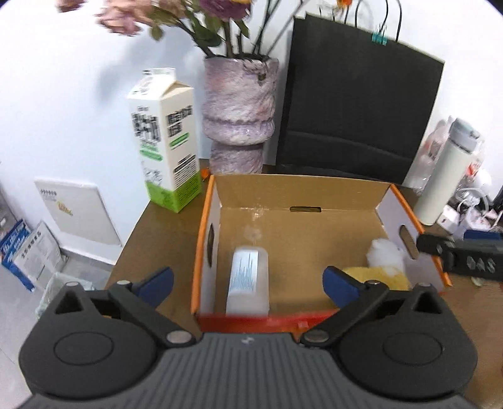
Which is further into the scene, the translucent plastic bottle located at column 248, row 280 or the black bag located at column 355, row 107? black bag
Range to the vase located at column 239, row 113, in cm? 34.0
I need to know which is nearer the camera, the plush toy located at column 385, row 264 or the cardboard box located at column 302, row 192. plush toy
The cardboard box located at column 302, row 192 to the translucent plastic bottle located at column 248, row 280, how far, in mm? 205
